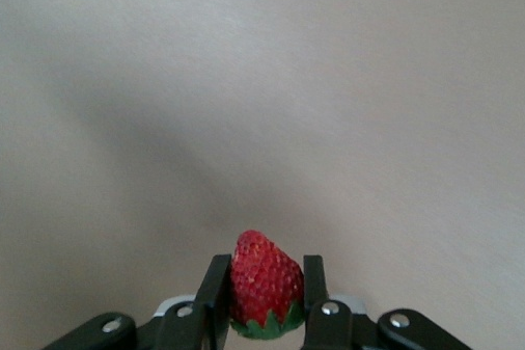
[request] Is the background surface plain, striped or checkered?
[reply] Plain
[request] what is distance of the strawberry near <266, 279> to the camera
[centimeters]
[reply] 13.6 cm
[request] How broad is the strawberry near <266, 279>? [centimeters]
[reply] 2.5 cm
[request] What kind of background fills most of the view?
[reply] A plain, pale greyish-beige surface
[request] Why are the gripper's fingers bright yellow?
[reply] The gripper's fingers are actually black, not yellow.
